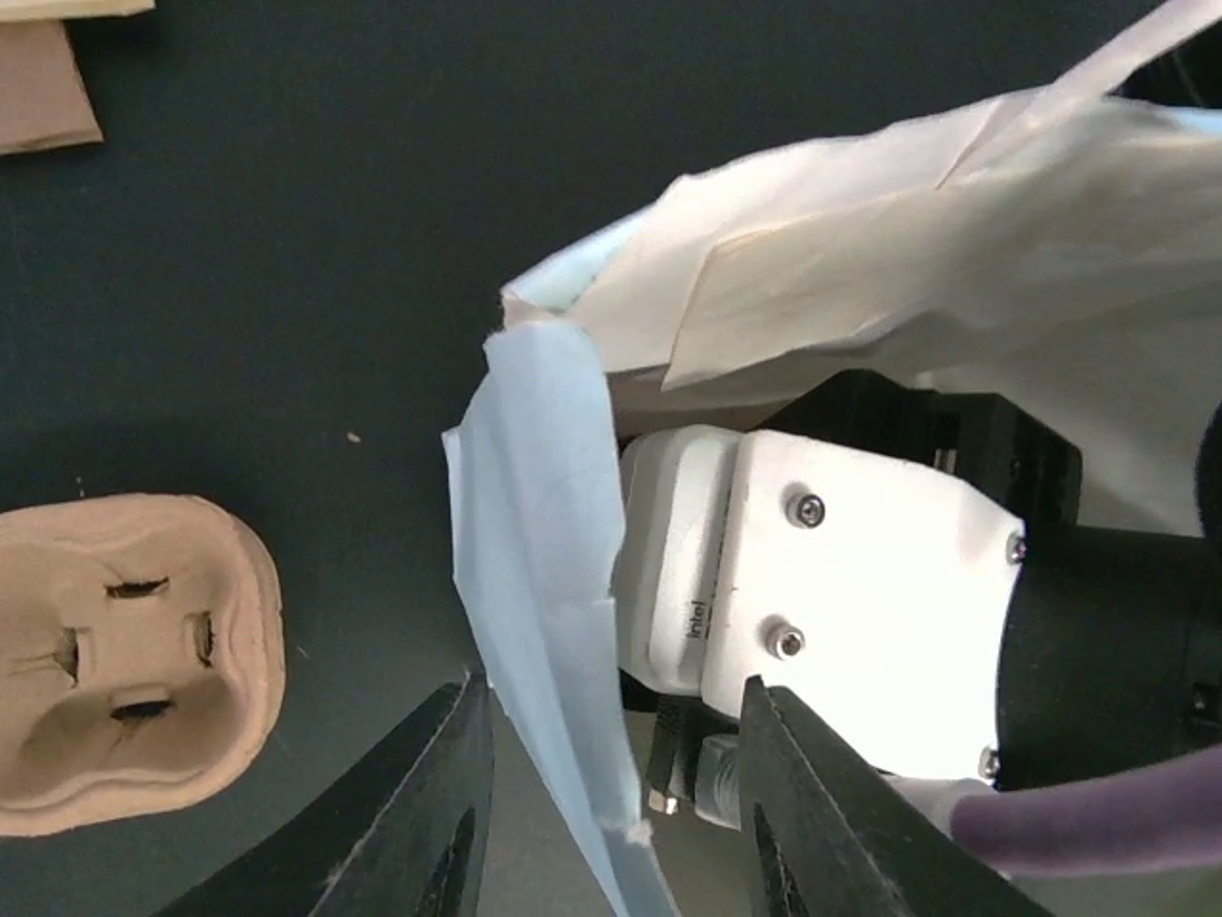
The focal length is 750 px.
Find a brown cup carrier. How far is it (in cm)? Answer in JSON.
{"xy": [142, 640], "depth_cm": 28.5}
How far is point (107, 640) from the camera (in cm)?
28.1
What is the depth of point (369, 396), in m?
0.333
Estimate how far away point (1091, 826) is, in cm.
6.3
